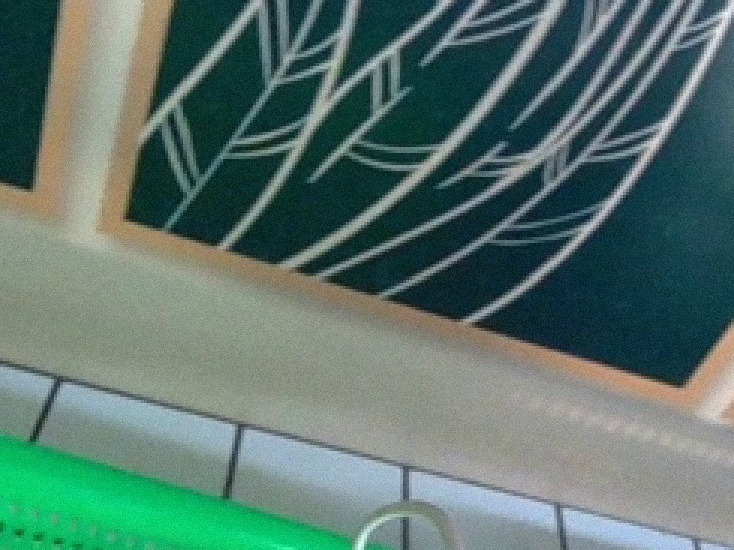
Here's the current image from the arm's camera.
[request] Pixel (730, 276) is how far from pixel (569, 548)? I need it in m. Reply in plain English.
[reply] 0.191 meters or so.
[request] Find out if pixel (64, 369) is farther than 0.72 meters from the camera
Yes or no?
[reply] no
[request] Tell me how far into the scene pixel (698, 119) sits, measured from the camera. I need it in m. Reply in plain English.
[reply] It's 0.391 meters away.
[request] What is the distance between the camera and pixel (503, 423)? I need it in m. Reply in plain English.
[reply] Maybe 0.505 meters.
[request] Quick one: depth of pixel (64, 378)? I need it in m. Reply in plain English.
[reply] About 0.494 meters.
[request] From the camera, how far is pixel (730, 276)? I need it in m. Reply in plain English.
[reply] Approximately 0.440 meters.
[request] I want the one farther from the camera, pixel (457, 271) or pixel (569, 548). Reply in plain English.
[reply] Probably pixel (569, 548).
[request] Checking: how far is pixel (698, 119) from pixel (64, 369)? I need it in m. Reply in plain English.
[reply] Straight line: 0.345 meters.
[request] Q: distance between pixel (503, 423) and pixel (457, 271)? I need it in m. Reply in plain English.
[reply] Around 0.110 meters.
